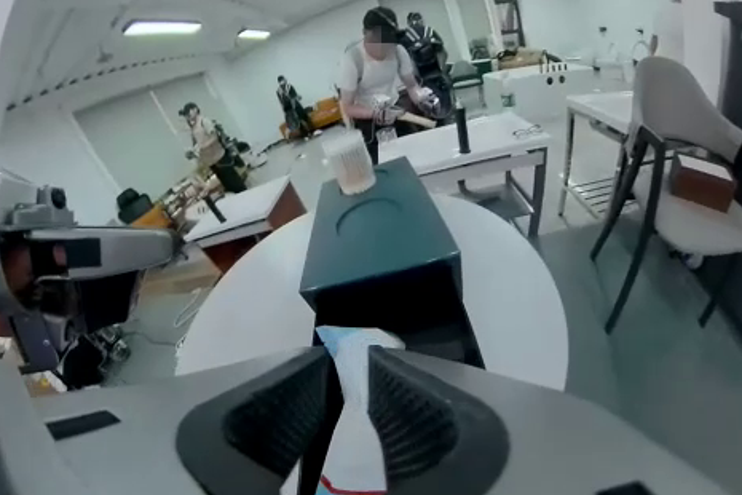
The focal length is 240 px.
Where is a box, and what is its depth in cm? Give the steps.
Pixel: (385, 257)
Endpoints: (302, 291), (460, 258)
Apparent size = sqrt((460 - 302)^2 + (291 - 258)^2) = 161 px
Real size ≈ 14.7 cm
Distance from the camera = focal length * real size / apparent size = 240 * 14.7 / 161 = 21.9 cm
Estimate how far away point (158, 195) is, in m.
3.512
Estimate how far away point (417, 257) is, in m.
0.211
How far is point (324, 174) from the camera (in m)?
3.387
